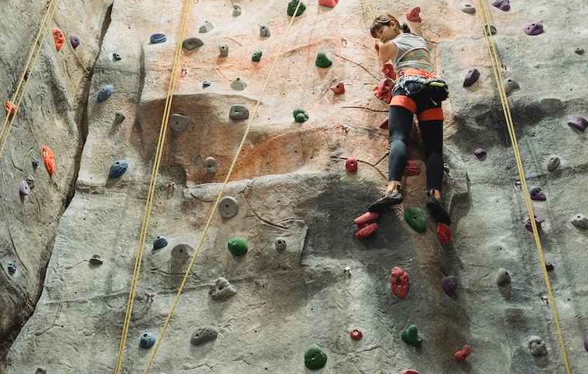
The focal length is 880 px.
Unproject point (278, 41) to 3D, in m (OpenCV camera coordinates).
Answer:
(-0.09, -0.86, 5.21)

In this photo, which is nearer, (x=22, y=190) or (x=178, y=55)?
(x=22, y=190)

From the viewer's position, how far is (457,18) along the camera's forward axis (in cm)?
544

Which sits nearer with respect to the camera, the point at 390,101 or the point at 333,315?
the point at 333,315

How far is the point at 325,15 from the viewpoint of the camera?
17.1 ft

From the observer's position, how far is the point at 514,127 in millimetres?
4750

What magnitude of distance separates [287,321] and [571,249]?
4.68 feet

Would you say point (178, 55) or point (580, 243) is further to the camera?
point (178, 55)

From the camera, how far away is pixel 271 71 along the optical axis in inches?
194

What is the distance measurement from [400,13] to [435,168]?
1.53 m

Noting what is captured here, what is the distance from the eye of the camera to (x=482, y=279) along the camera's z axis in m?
4.14

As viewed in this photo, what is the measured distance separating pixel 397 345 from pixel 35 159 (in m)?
2.06

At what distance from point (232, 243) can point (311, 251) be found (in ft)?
1.29

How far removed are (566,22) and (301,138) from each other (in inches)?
76.7

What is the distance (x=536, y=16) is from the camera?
5.41m

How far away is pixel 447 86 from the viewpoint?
4799 mm

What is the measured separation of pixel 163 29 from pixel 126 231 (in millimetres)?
1601

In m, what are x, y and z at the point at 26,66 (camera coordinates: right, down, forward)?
(-1.38, -0.62, 4.50)

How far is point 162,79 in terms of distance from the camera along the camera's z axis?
16.5 feet

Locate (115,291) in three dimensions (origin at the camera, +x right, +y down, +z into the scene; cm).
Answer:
(-85, 50, 418)

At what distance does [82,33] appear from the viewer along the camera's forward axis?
5265 millimetres
